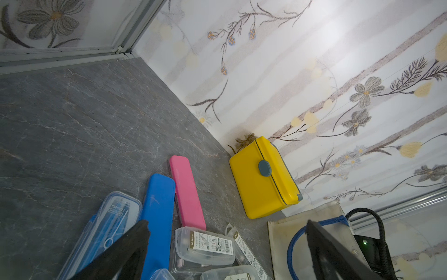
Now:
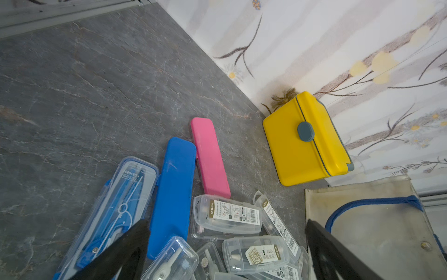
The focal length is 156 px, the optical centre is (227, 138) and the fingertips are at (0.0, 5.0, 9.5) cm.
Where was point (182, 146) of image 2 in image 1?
[163, 181]
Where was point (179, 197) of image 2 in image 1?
[161, 230]
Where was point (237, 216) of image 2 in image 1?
[213, 246]
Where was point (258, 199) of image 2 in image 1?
[229, 231]
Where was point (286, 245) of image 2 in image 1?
[256, 274]
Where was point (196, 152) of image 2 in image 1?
[175, 187]
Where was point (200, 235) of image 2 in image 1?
[180, 269]
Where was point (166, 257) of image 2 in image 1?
out of view
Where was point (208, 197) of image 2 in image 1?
[188, 228]
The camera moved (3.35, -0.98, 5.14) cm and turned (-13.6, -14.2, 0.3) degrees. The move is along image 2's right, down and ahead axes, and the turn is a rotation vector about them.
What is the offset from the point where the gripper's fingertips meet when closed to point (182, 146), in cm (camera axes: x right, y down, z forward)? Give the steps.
Same point in image 1: (163, 181)
Lens distortion: small
Without the rotation = (163, 181) rotated by (13.6, 14.2, -0.3) degrees = (206, 141)
Shift in x = 206 - 182 = 24 px
Pixels from centre = 206 - 227 = -21 px
Depth = (focal length * move right - pixels from centre * move ahead) / shift = (156 * 3.35 - (-21) * 5.14) / 24 = (522.6 - (-107.94)) / 24 = 630.54 / 24 = 26.3 cm
Right of the camera ~ -7.5 cm
Down from the camera ~ 1.2 cm
From the fingertips = (right, down, depth) - fingertips = (-7.5, 1.2, 26.3) - (0.0, 5.0, 9.5) = (-7.5, -3.8, 16.8) cm
Between the fingers? no
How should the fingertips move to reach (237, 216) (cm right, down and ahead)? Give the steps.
Same point in image 1: (213, 246)
Lens distortion: small, but non-square pixels can throw off triangulation
Depth by eye ~ 24.8 cm
Right of the camera ~ 1.6 cm
Down from the camera ~ 11.5 cm
From the fingertips = (right, down, depth) - fingertips = (1.6, 11.5, 24.8) - (0.0, 5.0, 9.5) = (1.6, 6.5, 15.3) cm
Between the fingers? no
